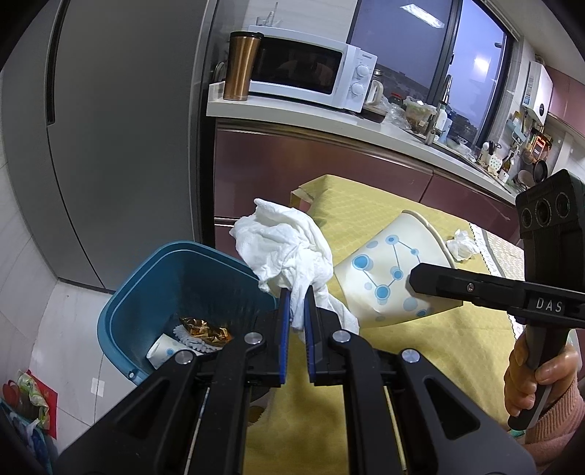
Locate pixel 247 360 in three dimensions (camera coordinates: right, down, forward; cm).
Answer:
(-1.7, 4.4, 7.0)

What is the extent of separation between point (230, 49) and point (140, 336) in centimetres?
64.4

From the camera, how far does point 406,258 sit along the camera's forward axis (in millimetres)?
135

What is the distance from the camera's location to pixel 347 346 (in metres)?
0.073

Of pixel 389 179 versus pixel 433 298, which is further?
pixel 389 179

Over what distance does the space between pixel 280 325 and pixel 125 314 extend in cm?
24.8

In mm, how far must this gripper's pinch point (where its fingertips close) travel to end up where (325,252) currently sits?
33

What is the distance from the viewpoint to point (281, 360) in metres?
0.073

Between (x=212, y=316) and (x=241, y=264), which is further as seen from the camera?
(x=212, y=316)

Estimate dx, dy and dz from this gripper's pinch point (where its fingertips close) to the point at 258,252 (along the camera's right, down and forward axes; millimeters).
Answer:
(-21, -25, 0)

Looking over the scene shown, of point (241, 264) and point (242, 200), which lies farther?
point (242, 200)

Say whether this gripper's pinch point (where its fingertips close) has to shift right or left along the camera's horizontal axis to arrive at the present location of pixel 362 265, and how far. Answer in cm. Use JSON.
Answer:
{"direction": "right", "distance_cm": 4.6}

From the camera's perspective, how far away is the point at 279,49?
537mm

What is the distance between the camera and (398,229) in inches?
5.90

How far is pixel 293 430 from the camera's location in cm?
11.5

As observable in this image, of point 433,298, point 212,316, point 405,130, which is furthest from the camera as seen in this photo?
point 405,130

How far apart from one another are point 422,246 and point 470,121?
6.405ft

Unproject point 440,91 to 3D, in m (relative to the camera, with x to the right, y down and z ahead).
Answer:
(0.970, -0.960, 1.025)

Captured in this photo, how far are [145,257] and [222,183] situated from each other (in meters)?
0.382

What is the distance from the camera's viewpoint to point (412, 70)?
949mm

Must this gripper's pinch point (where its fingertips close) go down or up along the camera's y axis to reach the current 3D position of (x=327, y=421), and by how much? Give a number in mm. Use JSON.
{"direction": "down", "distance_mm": 101}

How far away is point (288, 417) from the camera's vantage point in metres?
0.124

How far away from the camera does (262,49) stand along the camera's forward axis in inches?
20.86

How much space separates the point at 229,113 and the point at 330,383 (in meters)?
0.583

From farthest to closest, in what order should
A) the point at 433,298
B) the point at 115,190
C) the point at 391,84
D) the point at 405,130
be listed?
the point at 391,84 > the point at 405,130 > the point at 115,190 > the point at 433,298

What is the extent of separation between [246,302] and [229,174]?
0.420 metres

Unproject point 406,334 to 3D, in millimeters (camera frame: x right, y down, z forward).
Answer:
(113, 100, 193)
